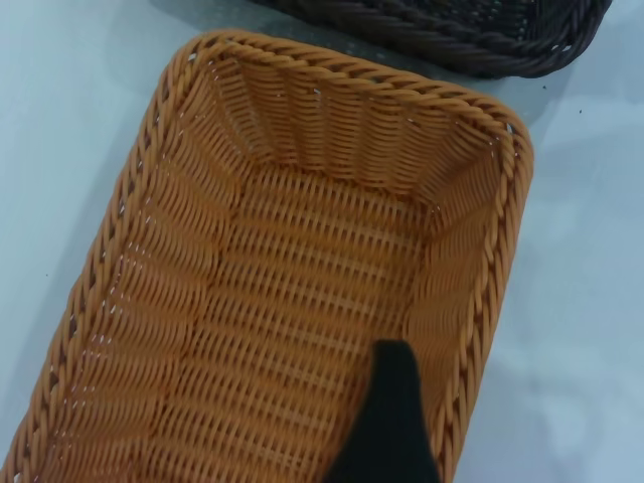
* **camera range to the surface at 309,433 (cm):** 37.0
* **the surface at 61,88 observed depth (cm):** 46.1
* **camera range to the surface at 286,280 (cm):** 39.2
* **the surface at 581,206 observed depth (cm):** 39.6
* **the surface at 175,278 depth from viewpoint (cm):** 36.7
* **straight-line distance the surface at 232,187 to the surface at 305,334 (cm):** 10.4
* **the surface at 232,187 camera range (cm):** 39.4
